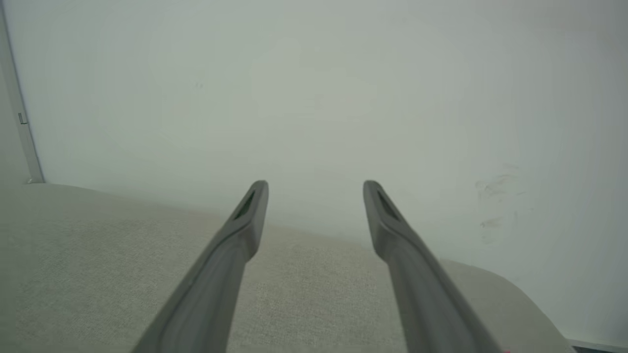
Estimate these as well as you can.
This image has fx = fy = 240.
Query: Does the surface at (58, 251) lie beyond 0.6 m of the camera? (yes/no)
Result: No
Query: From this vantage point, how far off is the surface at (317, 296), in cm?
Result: It's about 31.4 cm away.
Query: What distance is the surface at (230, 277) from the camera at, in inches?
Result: That's 2.8 in.
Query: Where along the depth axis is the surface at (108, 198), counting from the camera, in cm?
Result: It's 51.9 cm away.
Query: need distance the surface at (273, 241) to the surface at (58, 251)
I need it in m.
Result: 0.312 m or so.
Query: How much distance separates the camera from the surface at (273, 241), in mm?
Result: I'd estimate 423 mm.
